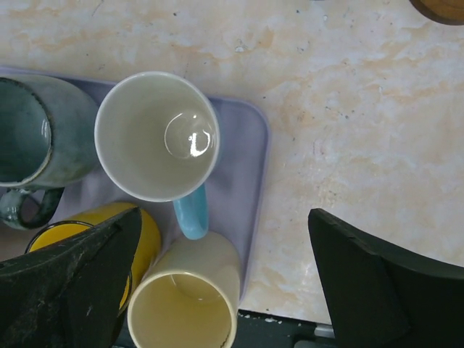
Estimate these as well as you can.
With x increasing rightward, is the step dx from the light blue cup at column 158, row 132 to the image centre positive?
Yes
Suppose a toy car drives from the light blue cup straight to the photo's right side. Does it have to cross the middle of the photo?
Yes
